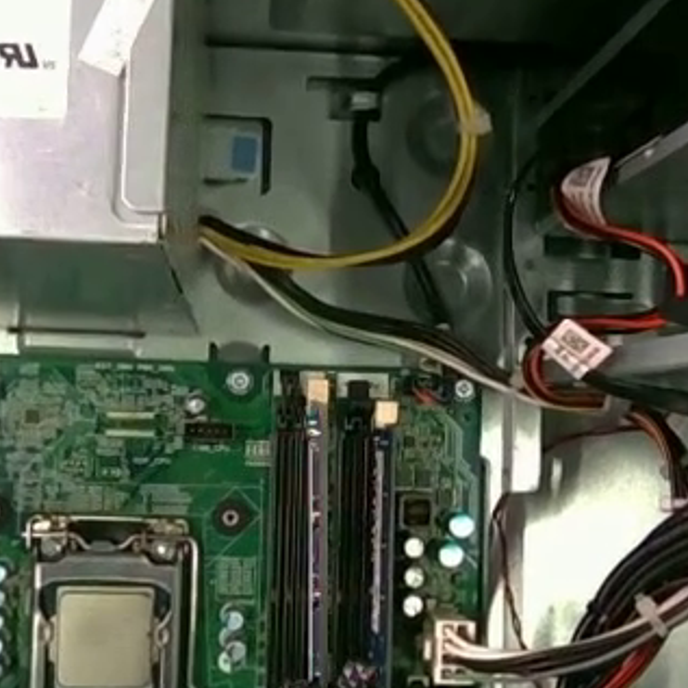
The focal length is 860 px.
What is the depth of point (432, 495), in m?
0.28
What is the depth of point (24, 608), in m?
0.27
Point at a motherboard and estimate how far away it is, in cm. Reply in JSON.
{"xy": [22, 582], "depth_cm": 27.0}
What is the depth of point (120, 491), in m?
0.27
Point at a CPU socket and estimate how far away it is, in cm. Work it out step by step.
Location: (109, 576)
Edge pixels: (33, 631), (183, 631)
Size in the image = 183 − 33 = 150 px
Real size ≈ 4.6 cm
Depth = focal length × real size ÷ size in the image = 860 × 4.6 ÷ 150 = 26.4 cm
